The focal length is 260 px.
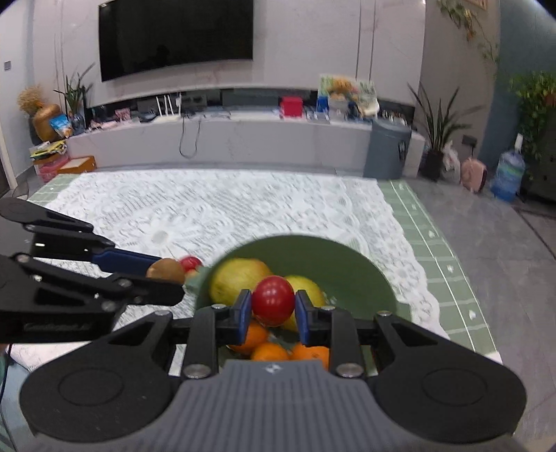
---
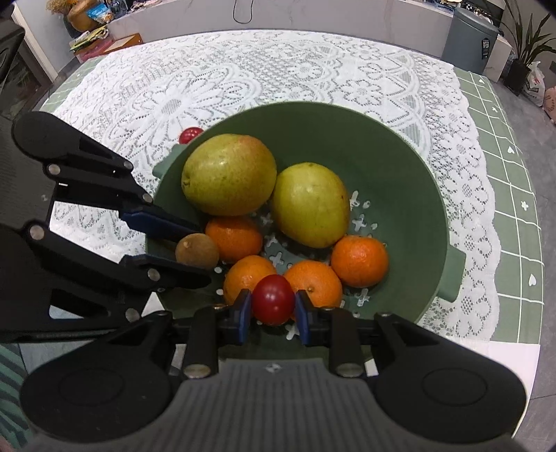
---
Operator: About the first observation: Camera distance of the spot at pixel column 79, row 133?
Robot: 1.626 meters.
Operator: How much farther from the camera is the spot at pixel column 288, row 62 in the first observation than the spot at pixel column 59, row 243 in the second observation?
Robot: 1.399 meters.
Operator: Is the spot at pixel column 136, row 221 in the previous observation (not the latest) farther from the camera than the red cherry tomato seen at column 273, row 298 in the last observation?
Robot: Yes.
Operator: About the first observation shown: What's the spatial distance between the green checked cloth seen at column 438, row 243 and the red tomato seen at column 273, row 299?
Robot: 0.431 meters.
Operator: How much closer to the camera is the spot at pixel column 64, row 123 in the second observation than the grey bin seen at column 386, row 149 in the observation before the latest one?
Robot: 1.231 meters.
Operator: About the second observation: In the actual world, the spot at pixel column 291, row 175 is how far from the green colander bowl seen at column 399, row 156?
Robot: 0.084 meters.
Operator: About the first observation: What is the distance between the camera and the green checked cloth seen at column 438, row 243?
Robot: 0.432 meters.
